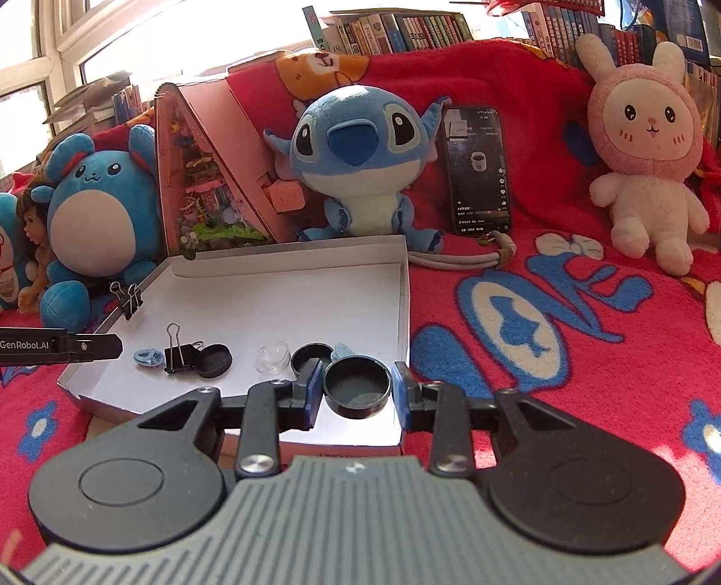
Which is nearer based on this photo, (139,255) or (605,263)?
(605,263)

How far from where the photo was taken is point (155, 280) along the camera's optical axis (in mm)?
363

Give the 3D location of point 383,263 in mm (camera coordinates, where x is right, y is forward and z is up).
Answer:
(28, 351, 25)

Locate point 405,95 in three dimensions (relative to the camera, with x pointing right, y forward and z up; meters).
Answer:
(0.061, 0.371, 0.241)

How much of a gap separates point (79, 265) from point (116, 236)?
0.275 ft

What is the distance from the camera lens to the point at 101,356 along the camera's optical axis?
0.605 ft

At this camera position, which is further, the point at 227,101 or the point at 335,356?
the point at 227,101

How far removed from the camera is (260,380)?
0.802 feet

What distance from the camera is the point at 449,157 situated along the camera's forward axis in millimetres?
378

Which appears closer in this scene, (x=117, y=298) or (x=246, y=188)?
(x=246, y=188)

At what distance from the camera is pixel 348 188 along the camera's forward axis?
331 millimetres

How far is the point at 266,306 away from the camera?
1.051ft

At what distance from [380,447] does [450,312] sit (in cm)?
15.4

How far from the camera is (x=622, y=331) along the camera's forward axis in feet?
0.717

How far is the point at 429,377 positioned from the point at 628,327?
18.7 cm

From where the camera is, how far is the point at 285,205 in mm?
380

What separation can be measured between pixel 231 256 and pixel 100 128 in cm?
35.3

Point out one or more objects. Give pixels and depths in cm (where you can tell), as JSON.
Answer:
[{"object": "red patterned blanket", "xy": [563, 360], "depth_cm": 21.4}, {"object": "phone", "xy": [480, 171], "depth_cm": 37.7}, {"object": "clear dome", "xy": [273, 358]}, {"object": "blue alien plush", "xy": [361, 166], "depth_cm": 30.8}, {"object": "pink rabbit plush", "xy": [645, 148]}, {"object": "round black cap", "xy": [357, 387], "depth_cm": 14.3}]
